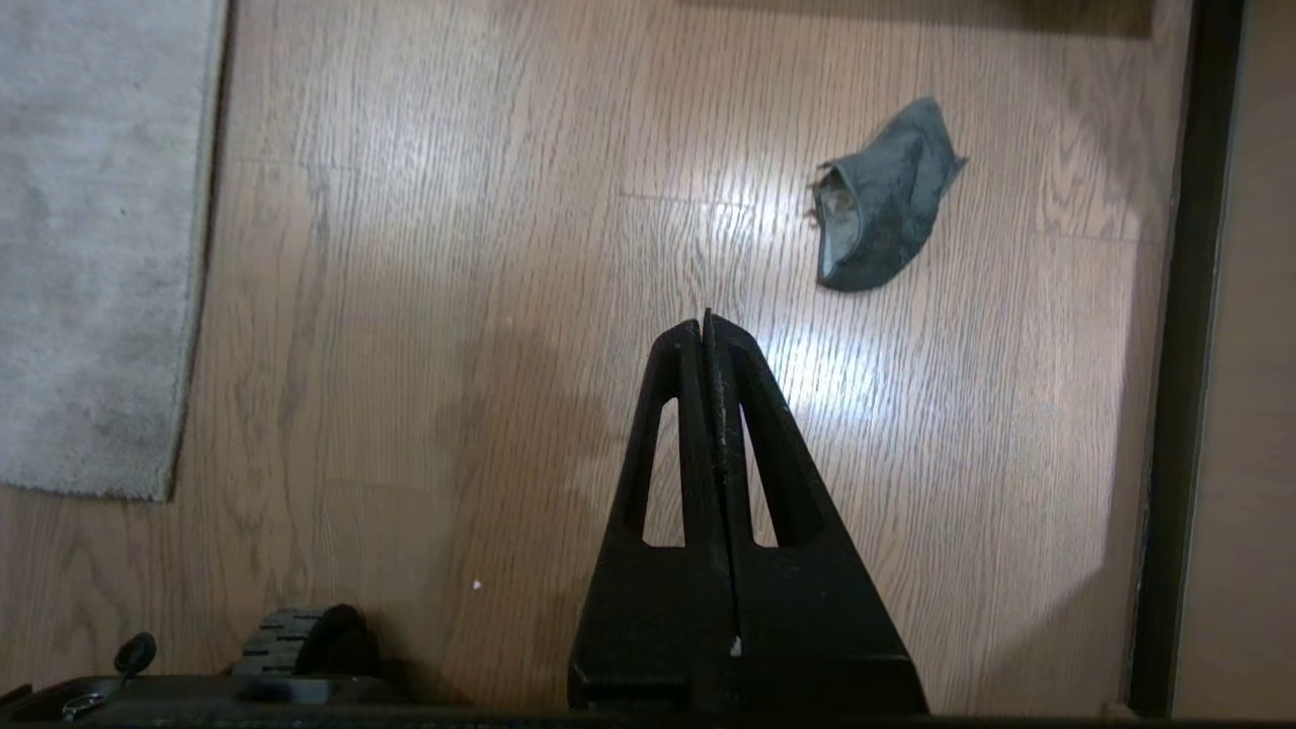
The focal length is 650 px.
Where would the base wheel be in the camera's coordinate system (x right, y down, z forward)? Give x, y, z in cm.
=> (-27.0, 22.5, 51.7)
